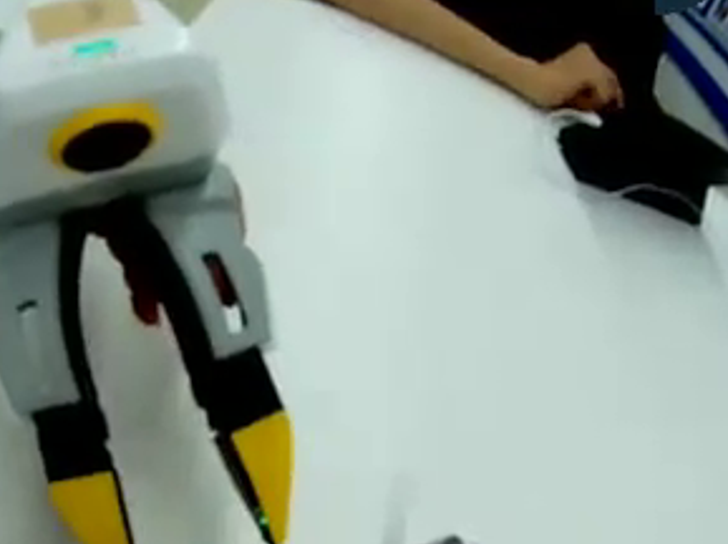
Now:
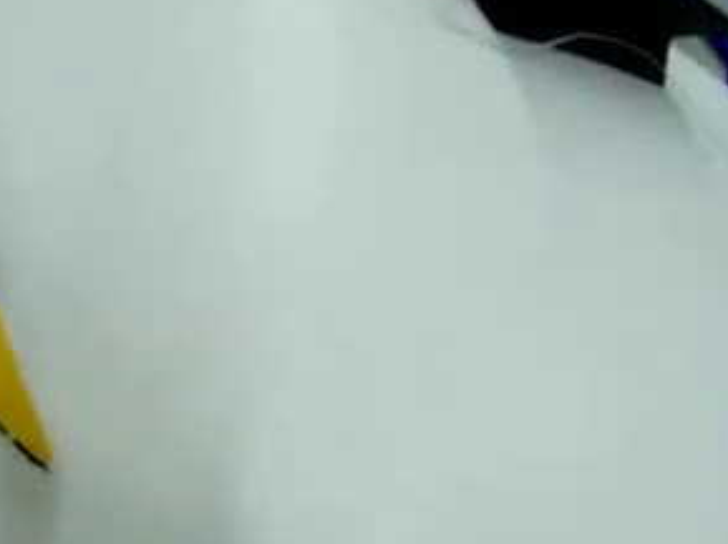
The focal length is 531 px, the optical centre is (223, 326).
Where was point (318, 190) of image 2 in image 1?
[461, 300]
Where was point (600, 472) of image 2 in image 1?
[631, 516]
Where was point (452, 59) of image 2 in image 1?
[547, 204]
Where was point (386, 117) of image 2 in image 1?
[503, 249]
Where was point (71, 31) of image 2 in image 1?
[274, 137]
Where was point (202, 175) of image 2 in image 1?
[386, 278]
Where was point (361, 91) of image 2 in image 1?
[487, 227]
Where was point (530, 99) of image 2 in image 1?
[599, 240]
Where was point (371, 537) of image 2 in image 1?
[491, 538]
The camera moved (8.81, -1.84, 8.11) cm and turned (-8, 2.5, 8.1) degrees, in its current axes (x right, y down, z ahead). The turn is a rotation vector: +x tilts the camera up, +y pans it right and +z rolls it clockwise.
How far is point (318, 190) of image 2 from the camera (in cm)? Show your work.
Match in image 1: (461, 300)
Lens distortion: too large to triangulate
Estimated depth ≈ 23.4 cm
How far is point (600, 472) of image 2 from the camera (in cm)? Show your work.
Match in image 1: (631, 516)
Lens distortion: too large to triangulate
Estimated depth ≈ 18.8 cm
